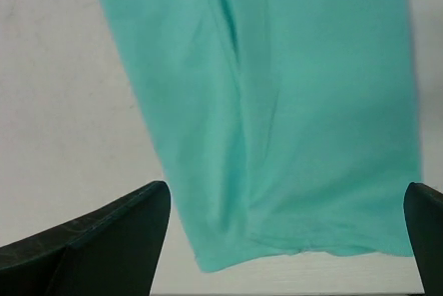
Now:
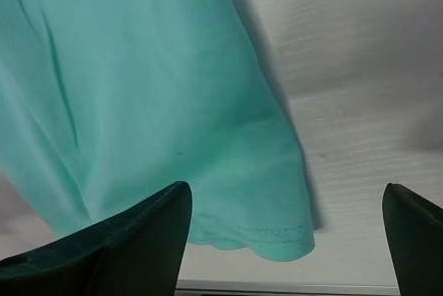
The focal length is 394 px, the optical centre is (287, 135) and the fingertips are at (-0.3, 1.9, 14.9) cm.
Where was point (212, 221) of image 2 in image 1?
[347, 230]
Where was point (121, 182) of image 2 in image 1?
[293, 192]
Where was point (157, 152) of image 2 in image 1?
[333, 172]
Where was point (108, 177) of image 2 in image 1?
[284, 188]
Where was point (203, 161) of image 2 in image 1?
[357, 182]
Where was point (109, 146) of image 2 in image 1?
[292, 165]
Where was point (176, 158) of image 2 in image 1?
[343, 178]
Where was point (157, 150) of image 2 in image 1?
[333, 170]
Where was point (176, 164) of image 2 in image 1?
[340, 182]
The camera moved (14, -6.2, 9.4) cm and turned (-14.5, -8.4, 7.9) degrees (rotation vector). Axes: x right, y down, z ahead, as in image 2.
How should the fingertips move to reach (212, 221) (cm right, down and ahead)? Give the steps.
In image 1: (347, 230)
Lens distortion: small
With the camera's turn undone = (347, 230) rotated by (14.5, 8.4, -7.9) degrees = (412, 117)
Disparity in x = 412 - 212 = 200 px
Pixels from centre = 412 - 287 = 125 px
Depth = (focal length * move right - pixels from centre * move ahead) / disparity = (394 * 14 - 125 * 9.4) / 200 = (5516 - 1175) / 200 = 4341 / 200 = 21.7 cm
Right of the camera = (x - centre x) * depth / focal length = (212 - 287) * 21.7 / 394 = -4.1 cm
Down from the camera = (y - centre y) * depth / focal length = (221 - 135) * 21.7 / 394 = 4.7 cm
From the fingertips = (right, down, depth) - fingertips = (-4.1, 4.7, 21.7) - (-0.3, 1.9, 14.9) = (-3.8, 2.8, 6.8) cm
Between the fingers? no
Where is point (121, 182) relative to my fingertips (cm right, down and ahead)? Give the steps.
In image 1: (293, 192)
Lens distortion: small
With the camera's turn undone = (293, 192) rotated by (14.5, 8.4, -7.9) degrees = (352, 87)
Disparity in x = 352 - 121 = 231 px
Pixels from centre = 352 - 287 = 65 px
Depth = (focal length * move right - pixels from centre * move ahead) / disparity = (394 * 14 - 65 * 9.4) / 231 = (5516 - 611) / 231 = 4905 / 231 = 21.2 cm
Right of the camera = (x - centre x) * depth / focal length = (121 - 287) * 21.2 / 394 = -8.9 cm
Down from the camera = (y - centre y) * depth / focal length = (182 - 135) * 21.2 / 394 = 2.5 cm
From the fingertips = (right, down, depth) - fingertips = (-8.9, 2.5, 21.2) - (-0.3, 1.9, 14.9) = (-8.6, 0.6, 6.3) cm
Between the fingers? no
